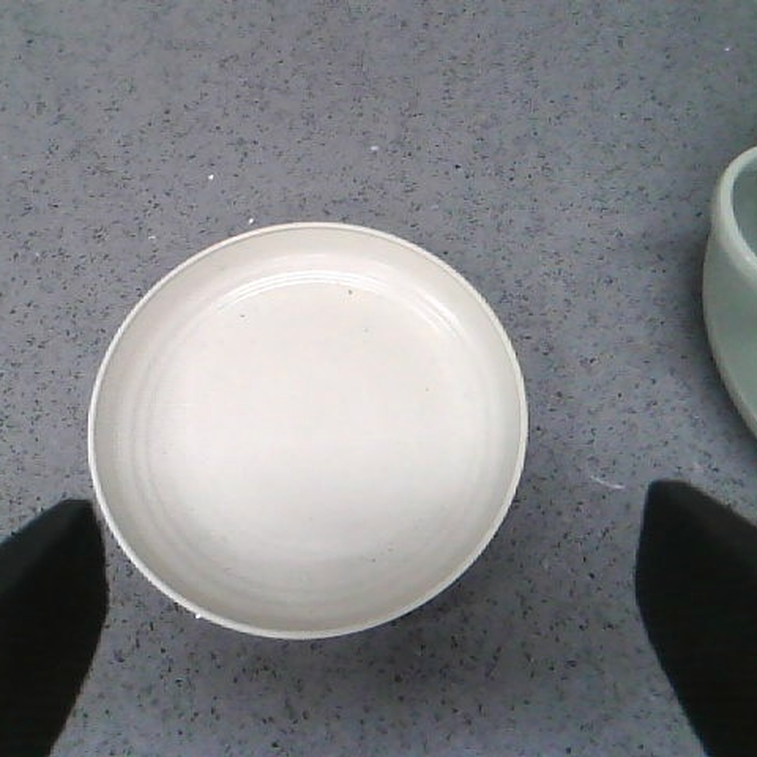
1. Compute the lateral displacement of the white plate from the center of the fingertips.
left by 23mm
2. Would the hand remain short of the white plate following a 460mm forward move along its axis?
no
